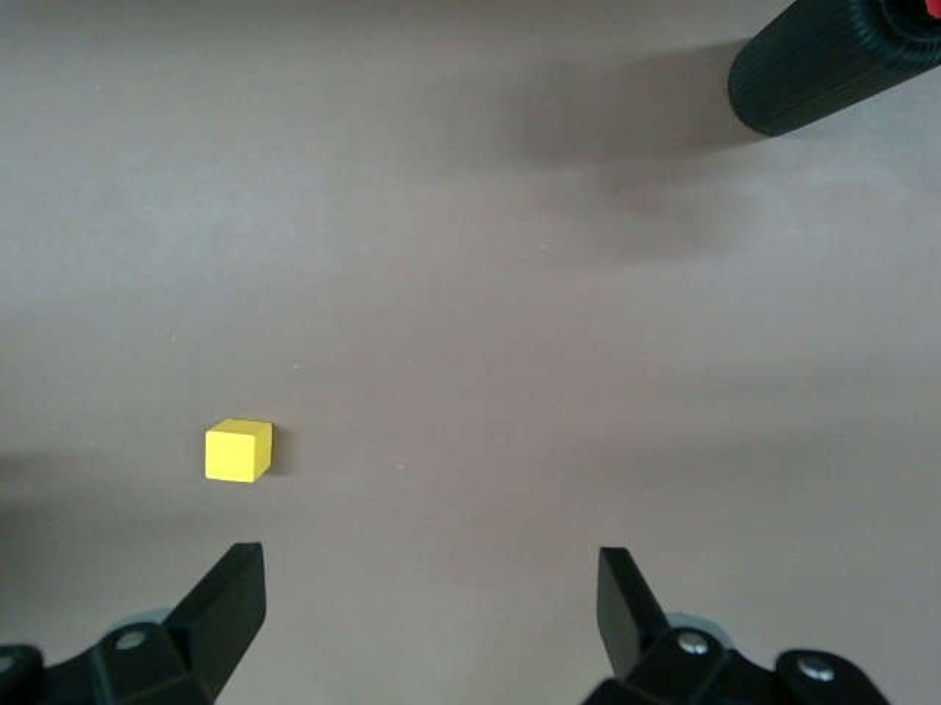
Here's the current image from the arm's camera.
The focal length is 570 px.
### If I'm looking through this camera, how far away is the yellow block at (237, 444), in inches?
21.7 in

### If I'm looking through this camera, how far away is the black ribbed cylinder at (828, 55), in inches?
15.2 in

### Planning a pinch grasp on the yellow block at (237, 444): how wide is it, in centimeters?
6.2 cm

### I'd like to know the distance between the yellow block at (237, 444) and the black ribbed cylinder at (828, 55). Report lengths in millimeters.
580 mm

